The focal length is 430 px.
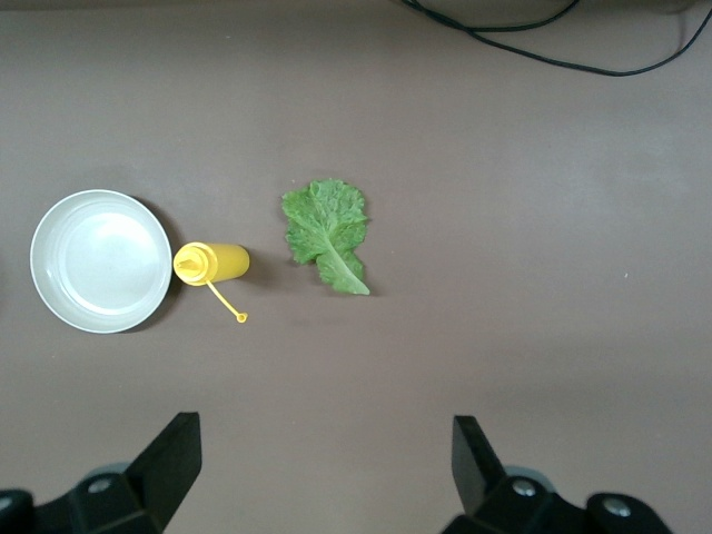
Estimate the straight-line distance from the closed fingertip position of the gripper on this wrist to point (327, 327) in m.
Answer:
0.448

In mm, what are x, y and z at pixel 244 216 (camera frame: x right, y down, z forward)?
(-161, -73, 603)

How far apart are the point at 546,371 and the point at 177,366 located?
0.527 meters

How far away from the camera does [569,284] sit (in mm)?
597

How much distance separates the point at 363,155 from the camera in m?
0.594

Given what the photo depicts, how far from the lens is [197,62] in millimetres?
592

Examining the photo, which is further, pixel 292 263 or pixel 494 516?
pixel 292 263

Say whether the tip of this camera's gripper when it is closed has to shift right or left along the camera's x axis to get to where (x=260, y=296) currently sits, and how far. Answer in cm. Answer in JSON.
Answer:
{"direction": "left", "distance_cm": 12.8}

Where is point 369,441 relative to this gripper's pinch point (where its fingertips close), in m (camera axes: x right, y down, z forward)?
(0.027, 0.188, 0.454)

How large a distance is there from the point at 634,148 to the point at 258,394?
62.7 cm

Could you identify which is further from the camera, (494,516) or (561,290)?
(561,290)

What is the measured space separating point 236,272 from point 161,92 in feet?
0.925

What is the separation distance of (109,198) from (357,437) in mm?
483

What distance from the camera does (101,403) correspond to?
626mm

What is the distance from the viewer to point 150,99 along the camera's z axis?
0.597m

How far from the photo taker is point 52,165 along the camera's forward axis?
1.992 ft

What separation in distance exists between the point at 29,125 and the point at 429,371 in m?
0.666

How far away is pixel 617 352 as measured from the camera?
600 mm

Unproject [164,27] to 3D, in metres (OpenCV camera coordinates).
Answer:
(-0.270, -0.335, 0.591)

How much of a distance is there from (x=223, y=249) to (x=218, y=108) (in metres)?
0.232

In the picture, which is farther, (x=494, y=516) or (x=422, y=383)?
(x=422, y=383)

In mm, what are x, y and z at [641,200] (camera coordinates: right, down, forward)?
(389, -94, 587)

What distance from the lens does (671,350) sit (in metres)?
0.598

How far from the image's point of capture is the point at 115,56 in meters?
0.596

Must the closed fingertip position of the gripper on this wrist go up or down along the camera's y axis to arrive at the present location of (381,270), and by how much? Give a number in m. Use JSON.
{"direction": "up", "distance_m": 0.057}
